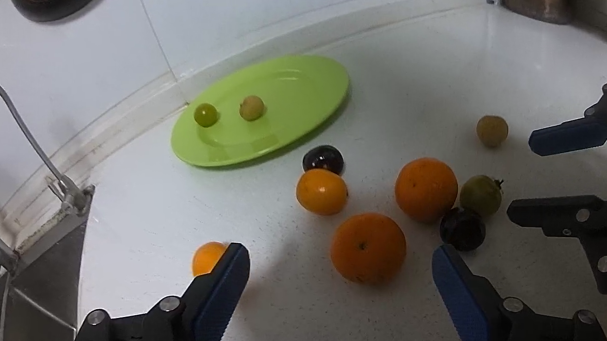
Which way, leftward or rightward in the camera's view, must the dark plum at <462, 229> be slid to knock into the pale yellowish fruit at <252, 107>?
leftward
Which horizontal direction in the camera image points from the green grape-like fruit at <205, 114> toward the large orange at <367, 248>: left or right?
right
Which of the dull green fruit at <481, 195> or the green grape-like fruit at <205, 114> sits with a smaller gap to the image's lower border?
the dull green fruit
For a vector drawn from the dull green fruit at <481, 195> to the large orange at <367, 248> in image coordinates, does its horizontal component point right or left?
left
Suppose the tan round fruit at <492, 130> is moved to where the pale yellowish fruit at <252, 107> now sits. Which way does it go in the image, left or right?
left
If each object's y is its pixel distance from the top edge of the image, which is nearer zero, the dark plum at <462, 229> or the green grape-like fruit at <205, 114>?
the green grape-like fruit
